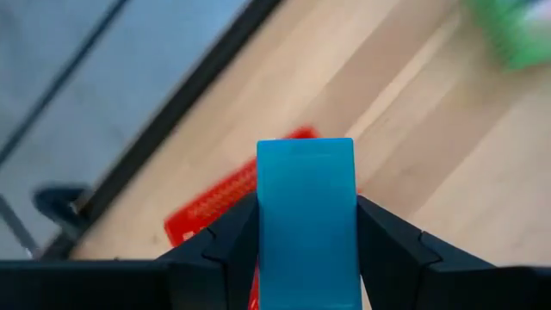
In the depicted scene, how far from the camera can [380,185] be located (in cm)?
26.2

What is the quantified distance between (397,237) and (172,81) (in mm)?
1434

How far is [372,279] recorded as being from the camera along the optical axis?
0.083 metres

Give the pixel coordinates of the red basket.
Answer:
[225,205]

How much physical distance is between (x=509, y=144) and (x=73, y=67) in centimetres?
185.8

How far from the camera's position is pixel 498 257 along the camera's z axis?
0.234 metres

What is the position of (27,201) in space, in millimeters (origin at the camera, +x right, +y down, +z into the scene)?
(-1302, 230, 1435)

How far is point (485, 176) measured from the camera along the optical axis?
24.4 cm

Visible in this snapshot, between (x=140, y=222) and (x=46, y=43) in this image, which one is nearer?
(x=140, y=222)

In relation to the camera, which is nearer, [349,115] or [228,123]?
[349,115]

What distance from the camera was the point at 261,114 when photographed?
0.296m

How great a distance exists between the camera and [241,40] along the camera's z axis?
300mm

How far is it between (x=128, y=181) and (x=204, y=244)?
0.964 feet

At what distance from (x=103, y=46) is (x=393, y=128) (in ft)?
5.472

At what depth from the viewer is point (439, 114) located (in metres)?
0.259

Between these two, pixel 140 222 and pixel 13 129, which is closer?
pixel 140 222

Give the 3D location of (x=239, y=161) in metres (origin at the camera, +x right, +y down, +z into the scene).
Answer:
(-0.040, 0.004, 0.295)

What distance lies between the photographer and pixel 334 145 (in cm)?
10.0

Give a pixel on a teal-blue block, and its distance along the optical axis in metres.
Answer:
(306,186), 0.097 metres
